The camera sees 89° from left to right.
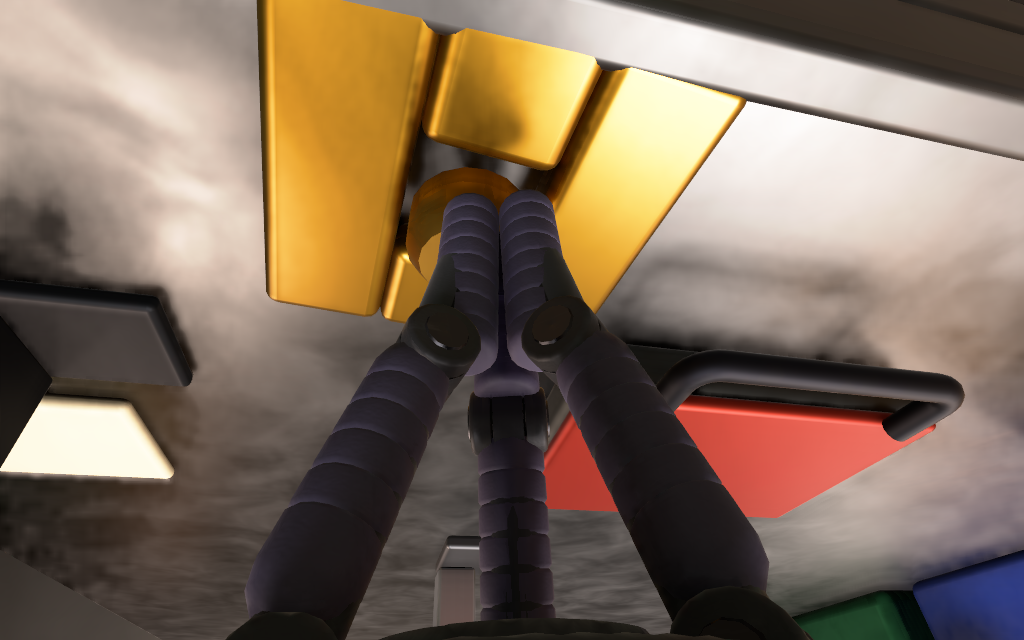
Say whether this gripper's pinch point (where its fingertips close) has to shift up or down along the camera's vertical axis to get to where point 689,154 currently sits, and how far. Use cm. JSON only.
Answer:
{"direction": "up", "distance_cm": 2.8}

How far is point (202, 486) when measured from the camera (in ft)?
1.160

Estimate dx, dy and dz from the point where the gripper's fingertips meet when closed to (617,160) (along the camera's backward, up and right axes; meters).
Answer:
(-0.016, 0.027, 0.032)

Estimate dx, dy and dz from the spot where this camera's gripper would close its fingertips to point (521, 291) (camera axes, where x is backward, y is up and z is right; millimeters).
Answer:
(26, -12, 5)

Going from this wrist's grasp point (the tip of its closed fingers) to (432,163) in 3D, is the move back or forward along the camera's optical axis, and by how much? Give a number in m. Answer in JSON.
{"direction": "forward", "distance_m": 0.036}

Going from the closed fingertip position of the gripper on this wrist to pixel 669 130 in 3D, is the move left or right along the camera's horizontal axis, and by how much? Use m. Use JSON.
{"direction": "right", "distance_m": 0.045}

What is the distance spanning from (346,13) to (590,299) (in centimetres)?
11.7

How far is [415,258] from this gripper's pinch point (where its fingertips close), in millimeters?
30

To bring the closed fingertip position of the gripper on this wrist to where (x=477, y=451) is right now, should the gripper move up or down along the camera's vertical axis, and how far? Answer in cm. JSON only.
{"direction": "down", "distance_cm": 4.5}

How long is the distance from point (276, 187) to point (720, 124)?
0.123m

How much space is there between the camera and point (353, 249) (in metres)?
0.167

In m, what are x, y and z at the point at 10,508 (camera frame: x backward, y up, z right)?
(-0.371, -0.134, -0.355)

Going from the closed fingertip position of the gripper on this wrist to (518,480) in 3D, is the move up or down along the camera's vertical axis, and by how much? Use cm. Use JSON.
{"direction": "down", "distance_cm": 4.9}

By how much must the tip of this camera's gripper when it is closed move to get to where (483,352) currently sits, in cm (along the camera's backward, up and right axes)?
(3.0, -2.3, -0.3)

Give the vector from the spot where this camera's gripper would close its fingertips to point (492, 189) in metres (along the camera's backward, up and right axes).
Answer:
(-0.013, 0.018, -0.002)

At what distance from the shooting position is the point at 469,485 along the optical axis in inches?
14.59

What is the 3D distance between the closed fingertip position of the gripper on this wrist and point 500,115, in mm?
35

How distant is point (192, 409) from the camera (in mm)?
275

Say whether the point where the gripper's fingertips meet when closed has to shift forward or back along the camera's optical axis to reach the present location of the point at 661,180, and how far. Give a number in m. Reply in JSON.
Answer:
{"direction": "forward", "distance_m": 0.022}

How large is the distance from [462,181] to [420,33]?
0.120ft
